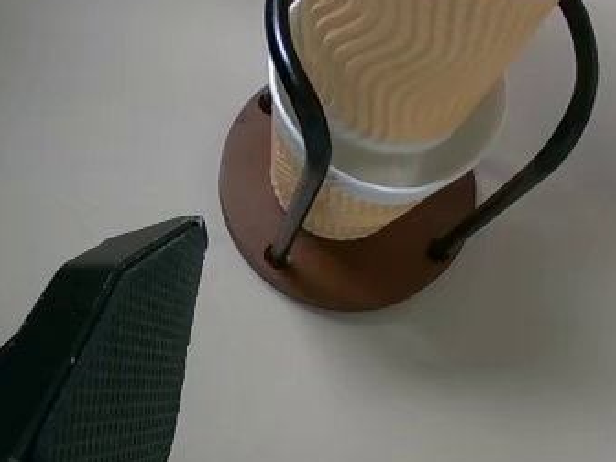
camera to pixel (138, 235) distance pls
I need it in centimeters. It's 9.4 cm away.
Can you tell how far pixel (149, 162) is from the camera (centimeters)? About 28.7 cm from the camera.
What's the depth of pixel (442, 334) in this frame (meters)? Looks like 0.284 m.
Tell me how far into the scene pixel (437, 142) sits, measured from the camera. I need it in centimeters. That's 19.6 cm.
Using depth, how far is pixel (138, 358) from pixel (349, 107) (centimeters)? I'd say 11.1 cm.
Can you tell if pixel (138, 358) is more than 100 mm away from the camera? no
